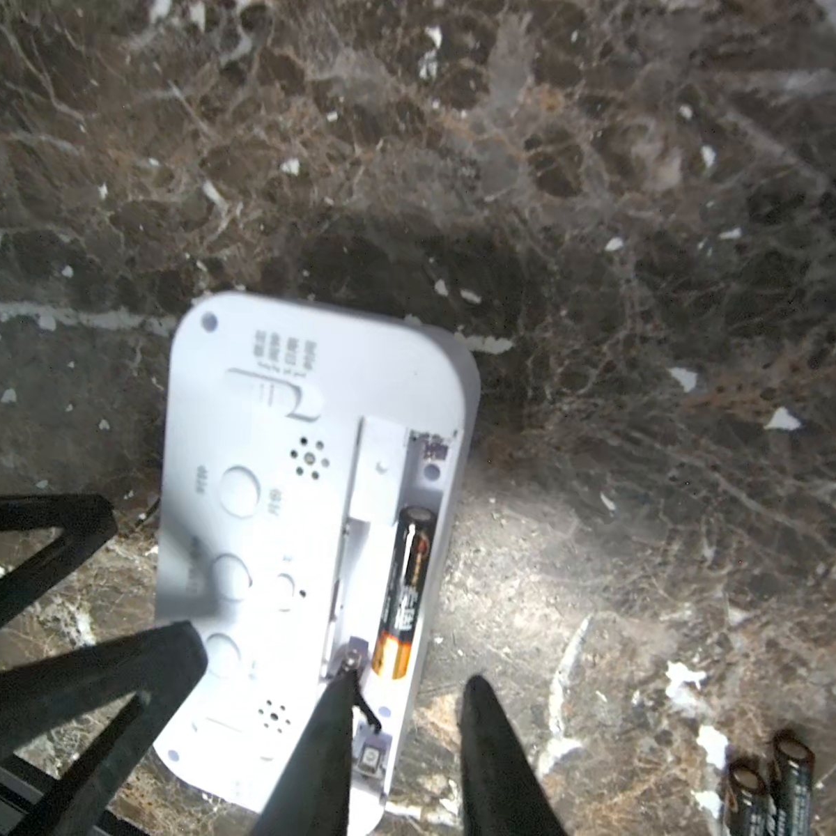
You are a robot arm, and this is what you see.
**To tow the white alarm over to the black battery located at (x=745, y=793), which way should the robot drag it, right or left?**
Right.

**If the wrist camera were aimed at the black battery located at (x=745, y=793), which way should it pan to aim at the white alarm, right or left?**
Left.

